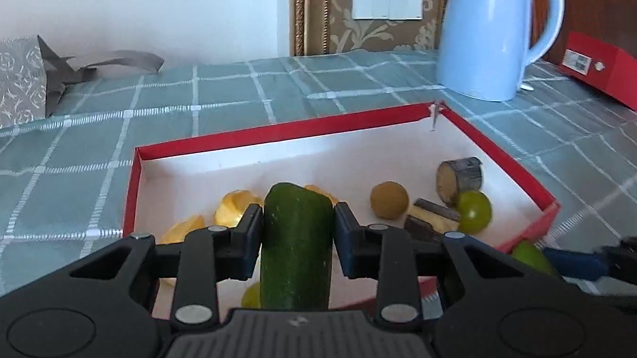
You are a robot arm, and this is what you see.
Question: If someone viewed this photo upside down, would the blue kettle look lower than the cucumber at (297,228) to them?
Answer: Yes.

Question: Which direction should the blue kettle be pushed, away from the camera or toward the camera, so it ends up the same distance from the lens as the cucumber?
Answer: Toward the camera.

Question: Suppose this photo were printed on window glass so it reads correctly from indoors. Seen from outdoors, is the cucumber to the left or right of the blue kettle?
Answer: Right.

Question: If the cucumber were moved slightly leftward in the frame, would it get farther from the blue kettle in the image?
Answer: Yes.

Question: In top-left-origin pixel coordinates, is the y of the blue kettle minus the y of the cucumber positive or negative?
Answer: Negative.

